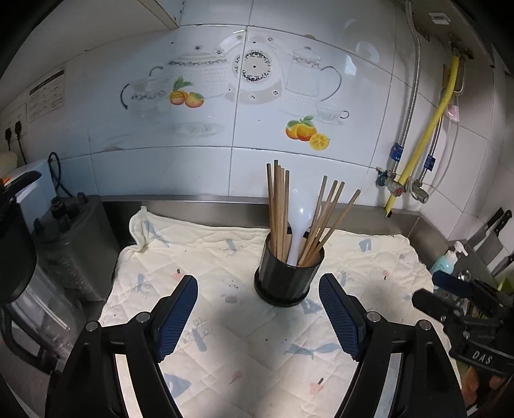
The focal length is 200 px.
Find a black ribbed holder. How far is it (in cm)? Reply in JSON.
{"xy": [282, 285], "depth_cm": 31.5}
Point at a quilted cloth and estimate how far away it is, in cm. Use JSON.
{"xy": [247, 357], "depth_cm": 25.9}
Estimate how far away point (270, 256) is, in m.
0.308
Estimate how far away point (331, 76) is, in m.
0.288
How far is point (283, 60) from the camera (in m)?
0.267
